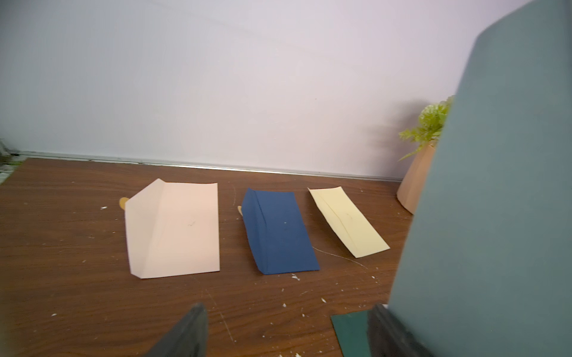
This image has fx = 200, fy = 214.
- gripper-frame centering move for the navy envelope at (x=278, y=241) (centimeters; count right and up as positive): (-1.5, -17.7)
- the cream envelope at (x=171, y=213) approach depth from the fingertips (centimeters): 27.5
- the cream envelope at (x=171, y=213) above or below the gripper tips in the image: above
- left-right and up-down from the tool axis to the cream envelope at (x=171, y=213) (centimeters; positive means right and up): (-22.6, -12.3)
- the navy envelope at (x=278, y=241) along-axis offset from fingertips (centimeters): 26.2
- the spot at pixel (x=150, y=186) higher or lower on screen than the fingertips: higher
